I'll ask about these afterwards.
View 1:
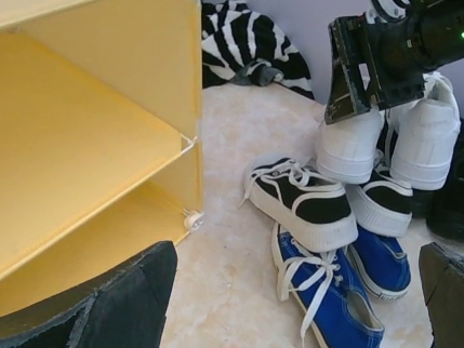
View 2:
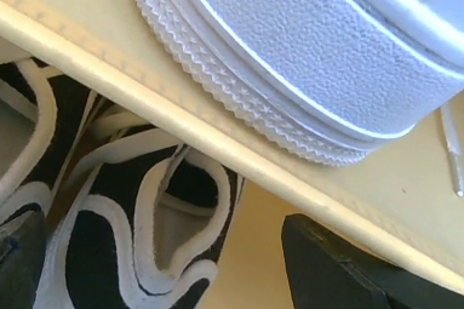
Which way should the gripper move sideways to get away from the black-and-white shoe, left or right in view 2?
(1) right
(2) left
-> 1
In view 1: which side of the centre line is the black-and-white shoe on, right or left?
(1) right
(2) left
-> 1
